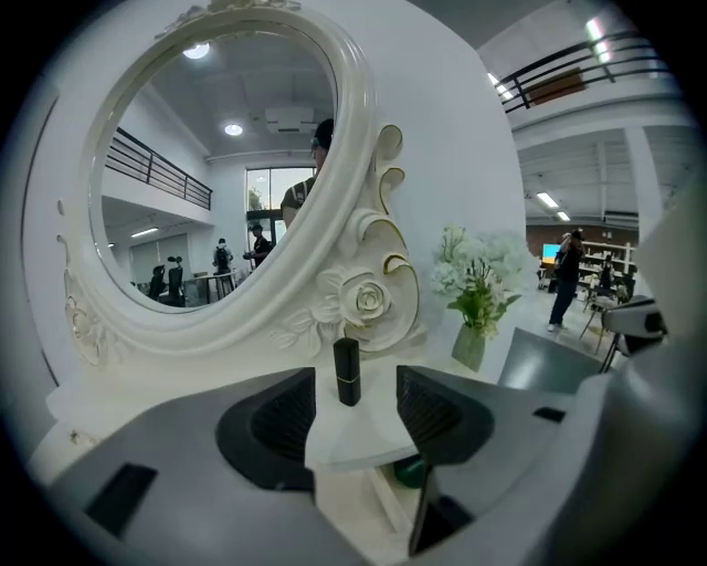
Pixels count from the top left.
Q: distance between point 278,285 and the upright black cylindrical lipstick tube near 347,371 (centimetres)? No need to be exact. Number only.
11

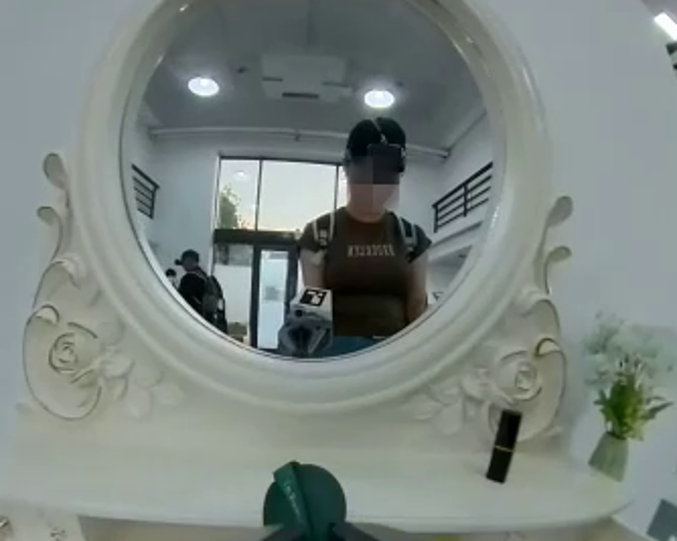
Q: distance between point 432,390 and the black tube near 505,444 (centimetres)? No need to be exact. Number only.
10

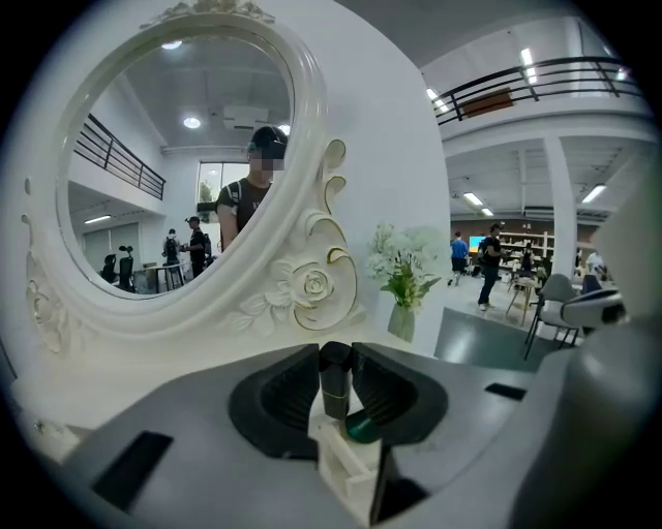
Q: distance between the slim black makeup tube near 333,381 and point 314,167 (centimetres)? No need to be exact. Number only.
25

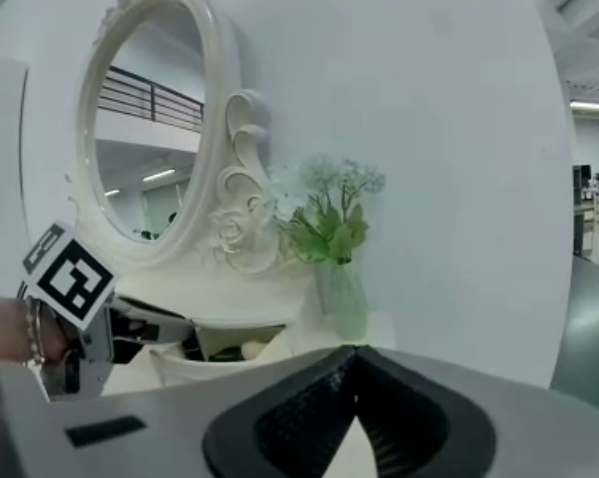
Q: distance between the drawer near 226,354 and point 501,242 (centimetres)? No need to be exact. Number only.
51

